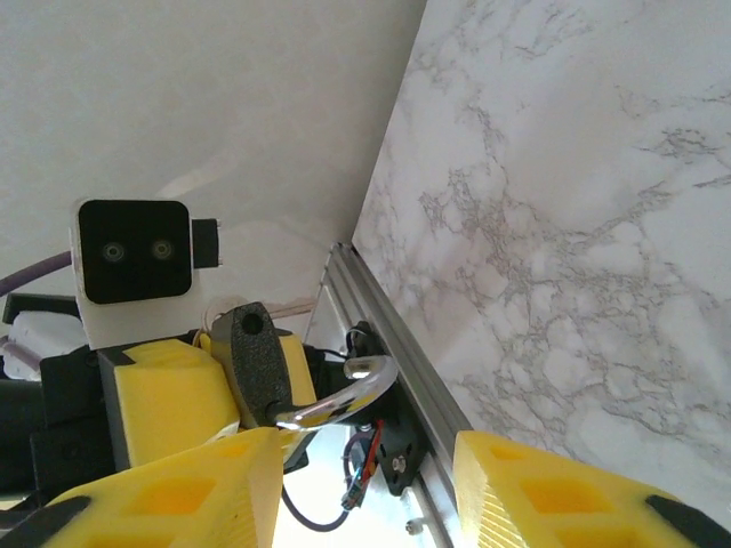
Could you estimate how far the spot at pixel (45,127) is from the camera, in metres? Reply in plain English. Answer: The camera sees the spot at pixel (45,127) at a depth of 0.544 m.
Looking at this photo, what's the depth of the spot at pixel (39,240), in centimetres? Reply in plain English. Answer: The distance from the camera to the spot at pixel (39,240) is 60.2 cm.
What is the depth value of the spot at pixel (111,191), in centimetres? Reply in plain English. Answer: Relative to the camera, the spot at pixel (111,191) sits at a depth of 59.7 cm.
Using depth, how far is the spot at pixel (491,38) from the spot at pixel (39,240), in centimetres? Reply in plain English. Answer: Measured in 3D, the distance from the spot at pixel (491,38) to the spot at pixel (39,240) is 61.1 cm.
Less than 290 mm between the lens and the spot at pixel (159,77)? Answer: no
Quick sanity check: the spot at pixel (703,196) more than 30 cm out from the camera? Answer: no
